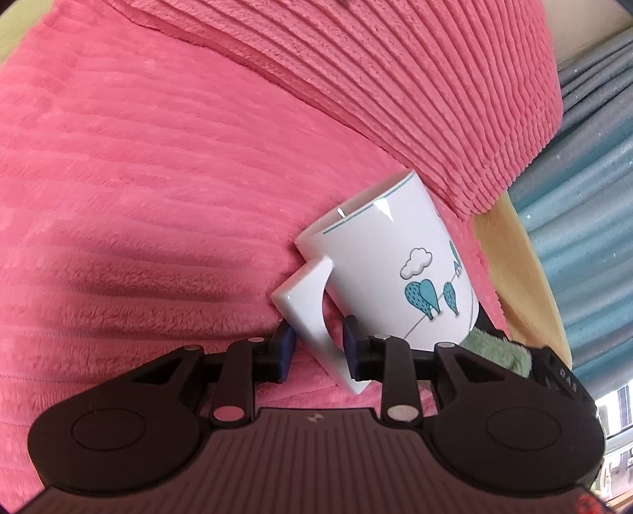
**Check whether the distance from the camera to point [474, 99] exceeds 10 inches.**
yes

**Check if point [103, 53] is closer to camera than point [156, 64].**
yes

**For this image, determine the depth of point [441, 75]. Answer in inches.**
11.4 inches

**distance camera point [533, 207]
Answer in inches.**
27.1 inches

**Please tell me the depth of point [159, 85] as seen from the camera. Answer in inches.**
6.0 inches

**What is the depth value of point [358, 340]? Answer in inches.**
4.2 inches

